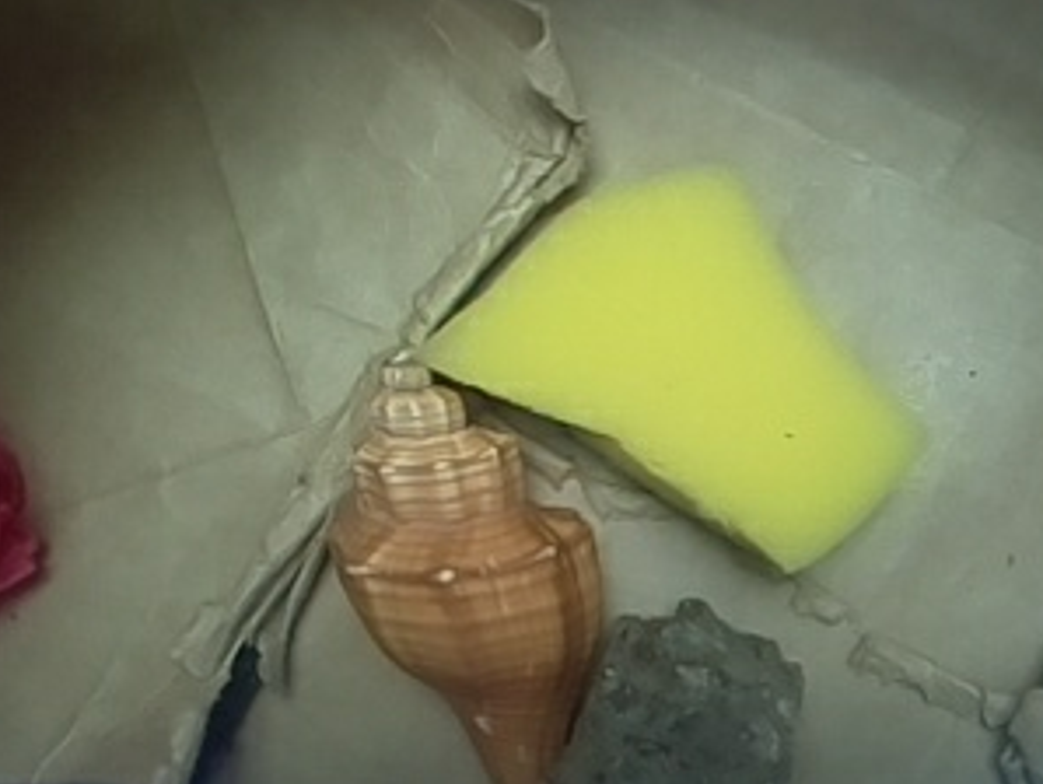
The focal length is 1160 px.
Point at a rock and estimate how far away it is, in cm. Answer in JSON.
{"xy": [673, 768], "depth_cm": 14.7}
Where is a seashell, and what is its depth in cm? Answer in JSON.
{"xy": [474, 579], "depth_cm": 14.5}
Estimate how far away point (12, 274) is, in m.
0.17
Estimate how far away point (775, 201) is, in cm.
17.3
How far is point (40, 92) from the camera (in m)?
0.17
